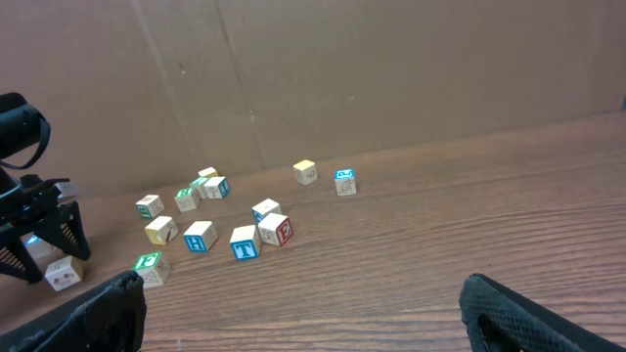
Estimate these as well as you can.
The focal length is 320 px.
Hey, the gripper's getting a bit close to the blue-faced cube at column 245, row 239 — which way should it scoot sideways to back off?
right

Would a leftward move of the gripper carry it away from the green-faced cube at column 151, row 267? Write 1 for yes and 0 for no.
0

